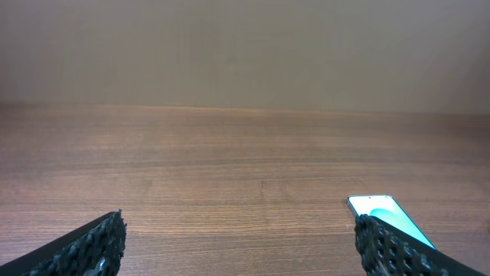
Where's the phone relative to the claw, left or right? Right.
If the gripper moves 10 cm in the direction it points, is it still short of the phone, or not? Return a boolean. True
